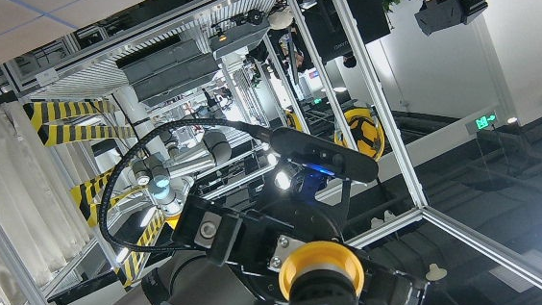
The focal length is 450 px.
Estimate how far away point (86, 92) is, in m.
2.69
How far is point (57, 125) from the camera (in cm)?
210.5
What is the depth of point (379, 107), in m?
1.30
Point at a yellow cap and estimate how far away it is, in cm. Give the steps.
Location: (318, 254)
Edges: (280, 271), (361, 266)
Apparent size = sqrt((361 - 280)^2 + (271 - 266)^2) = 81 px
Real size ≈ 3.8 cm
Depth = focal length * real size / apparent size = 450 * 3.8 / 81 = 21.1 cm
